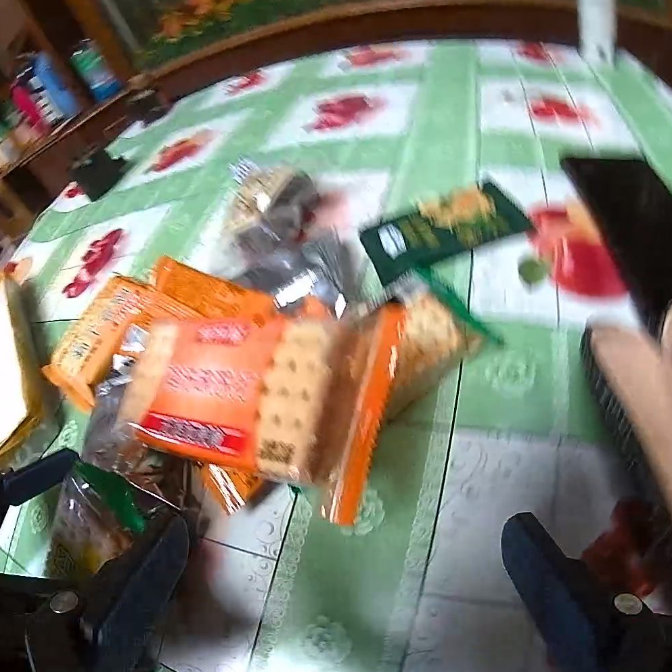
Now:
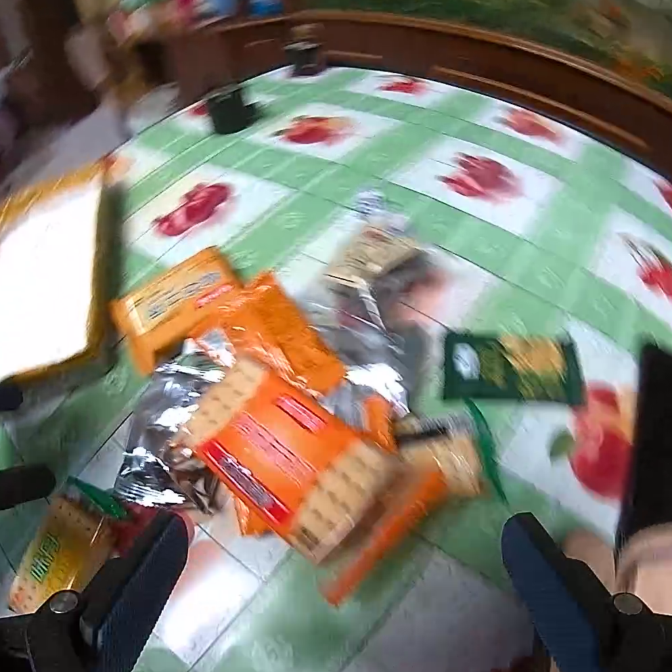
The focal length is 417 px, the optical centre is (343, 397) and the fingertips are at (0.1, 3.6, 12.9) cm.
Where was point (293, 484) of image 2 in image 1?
[238, 403]
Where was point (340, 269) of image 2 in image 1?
[233, 220]
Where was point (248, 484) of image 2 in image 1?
[194, 433]
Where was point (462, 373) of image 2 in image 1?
[390, 252]
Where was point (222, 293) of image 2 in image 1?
[133, 302]
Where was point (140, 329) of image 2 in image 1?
[72, 373]
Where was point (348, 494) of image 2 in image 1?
[301, 379]
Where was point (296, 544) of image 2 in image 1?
[270, 467]
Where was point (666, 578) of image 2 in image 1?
out of view
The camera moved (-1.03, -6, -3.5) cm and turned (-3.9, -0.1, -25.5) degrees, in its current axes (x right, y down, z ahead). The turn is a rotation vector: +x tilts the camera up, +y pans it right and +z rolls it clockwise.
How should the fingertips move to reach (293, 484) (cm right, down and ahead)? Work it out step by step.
In image 1: (238, 403)
Lens distortion: small
Without the rotation = (238, 403) rotated by (3.9, 0.1, 25.5) degrees = (252, 330)
Parallax in y = 330 - 484 = -154 px
Pixels from centre = 330 - 397 = -67 px
Depth = (focal length * move down - pixels from centre * move ahead) / parallax = (417 * (-6) - (-67) * (-3.5)) / (-154) = (-2502 - 234.5) / (-154) = -2736.5 / (-154) = 17.8 cm
Right of the camera = (x - centre x) * depth / focal length = (293 - 343) * 17.8 / 417 = -2.1 cm
Down from the camera = (y - centre y) * depth / focal length = (484 - 397) * 17.8 / 417 = 3.7 cm
From the fingertips = (right, down, depth) - fingertips = (-2.1, 3.7, 17.8) - (0.1, 3.6, 12.9) = (-2.2, 0.1, 4.9) cm
Is that point where the fingertips would close? no
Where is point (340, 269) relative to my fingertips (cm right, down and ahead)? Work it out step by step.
In image 1: (233, 220)
Lens distortion: too large to triangulate
Estimated depth: about 25.7 cm
Right of the camera: about -0.2 cm
Down from the camera: about -8.2 cm
From the fingertips = (right, down, depth) - fingertips = (-0.2, -8.2, 25.7) - (0.1, 3.6, 12.9) = (-0.3, -11.8, 12.8) cm
Is that point where the fingertips would close? no
